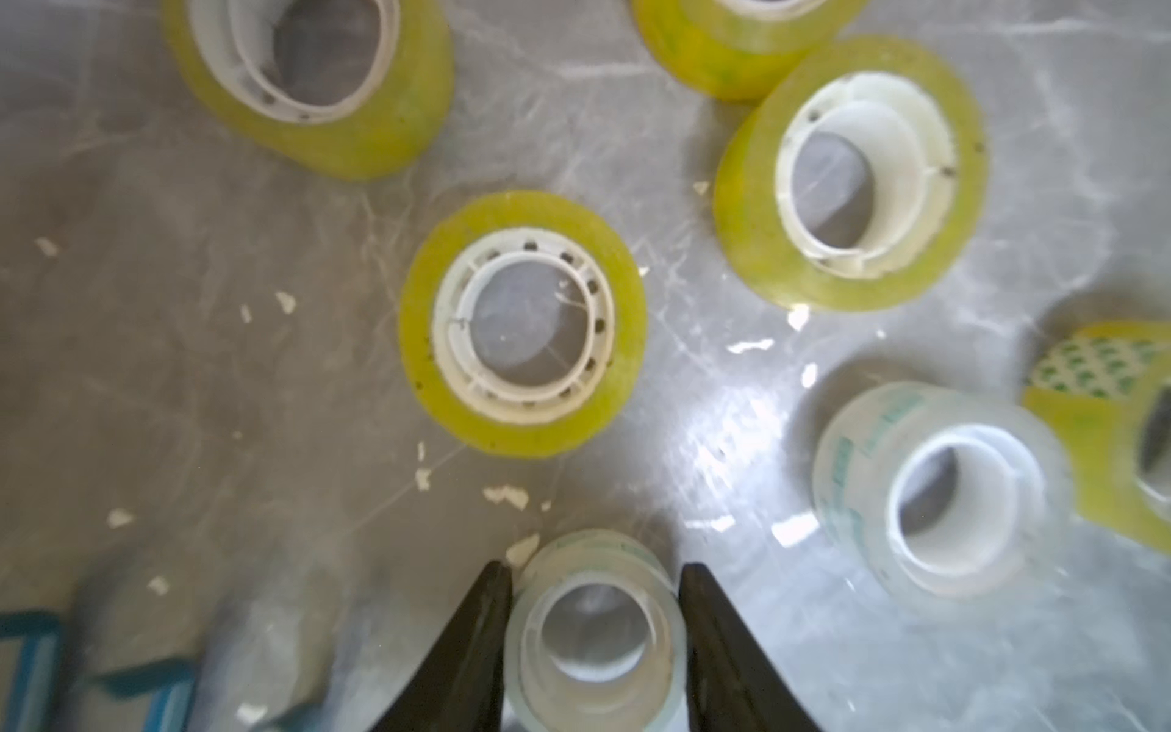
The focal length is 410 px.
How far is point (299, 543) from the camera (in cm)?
10.1
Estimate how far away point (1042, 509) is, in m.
0.089
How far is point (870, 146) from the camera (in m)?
0.093
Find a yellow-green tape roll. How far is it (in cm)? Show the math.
Location: (518, 227)
Opposite edges: (401, 306), (645, 341)
Size in pixels = √((645 - 401)² + (341 - 306)²) = 246 px
Physical size ≈ 4.8 cm
Depth = focal length · physical size / size in pixels = 410 · 4.8 / 246 = 8.0 cm
